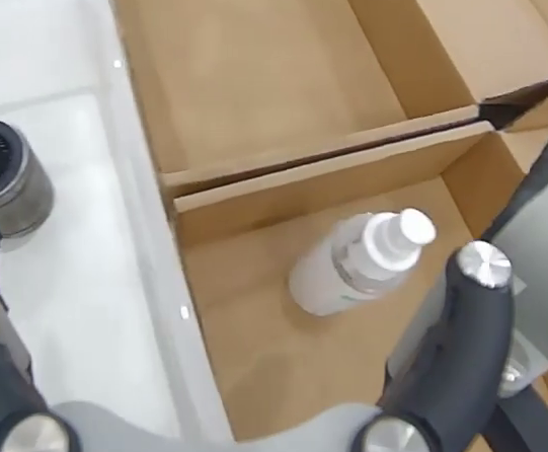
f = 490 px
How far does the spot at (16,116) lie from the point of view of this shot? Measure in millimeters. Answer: 321 mm
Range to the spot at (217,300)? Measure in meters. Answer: 0.314 m
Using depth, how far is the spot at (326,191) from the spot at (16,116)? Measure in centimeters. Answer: 22.1 cm
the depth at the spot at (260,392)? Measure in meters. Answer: 0.304 m
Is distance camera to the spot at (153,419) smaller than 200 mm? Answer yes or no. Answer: No
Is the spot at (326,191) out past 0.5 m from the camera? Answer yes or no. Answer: No
